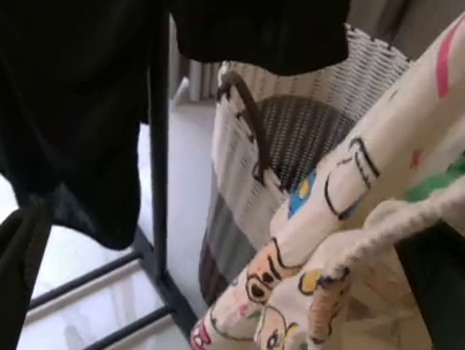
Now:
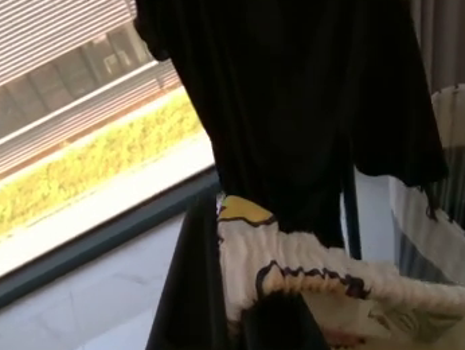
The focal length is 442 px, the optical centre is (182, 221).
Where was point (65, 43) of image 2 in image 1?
out of view
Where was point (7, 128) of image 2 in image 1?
out of view
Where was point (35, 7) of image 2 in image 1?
out of view
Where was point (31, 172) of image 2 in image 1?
out of view
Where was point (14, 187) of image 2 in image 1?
out of view
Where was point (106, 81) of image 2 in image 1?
out of view
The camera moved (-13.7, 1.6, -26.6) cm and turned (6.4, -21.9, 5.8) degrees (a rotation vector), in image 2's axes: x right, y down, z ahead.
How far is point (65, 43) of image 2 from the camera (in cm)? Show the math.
Same point in image 1: out of view, so can't triangulate
Depth by eye ≈ 279.4 cm
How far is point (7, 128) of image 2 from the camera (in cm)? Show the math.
Same point in image 1: out of view, so can't triangulate
Depth by eye ≈ 289.0 cm
